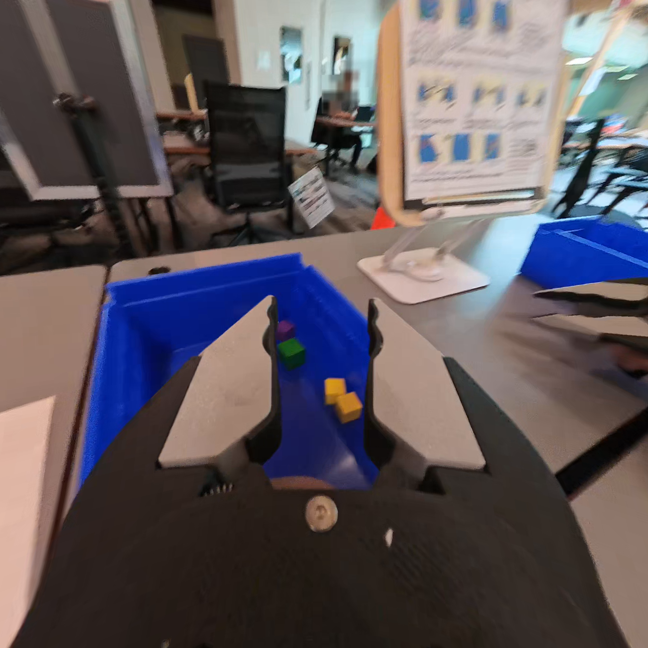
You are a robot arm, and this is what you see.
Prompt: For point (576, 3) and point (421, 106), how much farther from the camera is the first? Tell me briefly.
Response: 447 centimetres.

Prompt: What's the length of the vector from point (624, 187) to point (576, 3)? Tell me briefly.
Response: That's roughly 633 centimetres.

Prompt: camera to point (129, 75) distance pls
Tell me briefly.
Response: About 47 centimetres.

